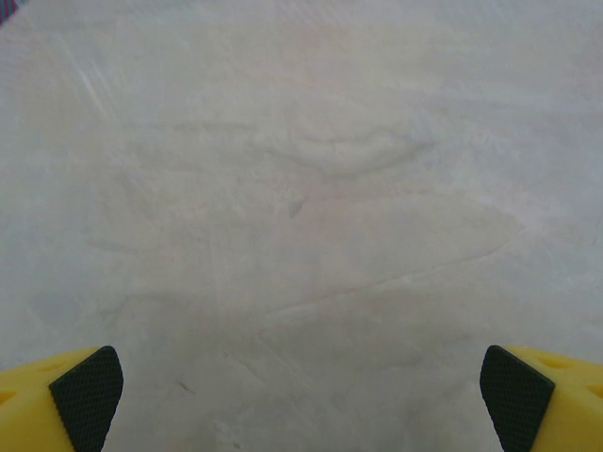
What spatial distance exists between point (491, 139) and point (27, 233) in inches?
9.28

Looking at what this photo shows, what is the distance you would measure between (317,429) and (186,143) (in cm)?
15.4

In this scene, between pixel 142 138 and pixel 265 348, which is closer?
pixel 265 348

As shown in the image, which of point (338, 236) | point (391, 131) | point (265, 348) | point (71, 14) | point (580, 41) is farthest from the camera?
point (71, 14)

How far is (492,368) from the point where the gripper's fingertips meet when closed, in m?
0.05

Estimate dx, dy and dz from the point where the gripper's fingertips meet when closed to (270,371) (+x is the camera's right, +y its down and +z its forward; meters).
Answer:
(-0.010, 0.017, 0.042)

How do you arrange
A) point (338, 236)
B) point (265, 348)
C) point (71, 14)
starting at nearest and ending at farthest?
point (265, 348), point (338, 236), point (71, 14)

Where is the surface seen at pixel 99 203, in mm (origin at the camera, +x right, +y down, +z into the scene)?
(-98, -12, 183)

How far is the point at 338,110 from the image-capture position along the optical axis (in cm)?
21.0

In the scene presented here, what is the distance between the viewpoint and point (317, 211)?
0.17 m

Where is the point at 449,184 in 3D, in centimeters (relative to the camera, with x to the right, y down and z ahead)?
(7.3, -2.1, 17.6)

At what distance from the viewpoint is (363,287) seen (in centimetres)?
15.1

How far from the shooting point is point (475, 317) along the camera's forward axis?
141 millimetres

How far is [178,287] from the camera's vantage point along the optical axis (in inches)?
6.13

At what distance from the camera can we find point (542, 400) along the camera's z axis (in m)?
0.07

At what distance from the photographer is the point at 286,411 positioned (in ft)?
0.41

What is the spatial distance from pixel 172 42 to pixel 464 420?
0.927 ft

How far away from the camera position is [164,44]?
0.861 feet

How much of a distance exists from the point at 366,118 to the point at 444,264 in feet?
0.31

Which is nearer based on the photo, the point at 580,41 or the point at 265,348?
the point at 265,348

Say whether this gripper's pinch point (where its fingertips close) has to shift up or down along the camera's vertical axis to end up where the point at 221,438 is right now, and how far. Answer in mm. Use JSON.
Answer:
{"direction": "down", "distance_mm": 36}

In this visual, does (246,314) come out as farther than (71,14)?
No

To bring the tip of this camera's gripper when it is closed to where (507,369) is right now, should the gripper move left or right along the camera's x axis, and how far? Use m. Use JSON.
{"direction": "right", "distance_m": 0.047}

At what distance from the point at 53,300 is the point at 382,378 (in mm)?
137

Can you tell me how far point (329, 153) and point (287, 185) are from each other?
3.0cm

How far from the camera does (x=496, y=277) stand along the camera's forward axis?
0.15 m

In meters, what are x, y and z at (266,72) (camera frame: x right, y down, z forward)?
(-0.019, -0.098, 0.235)
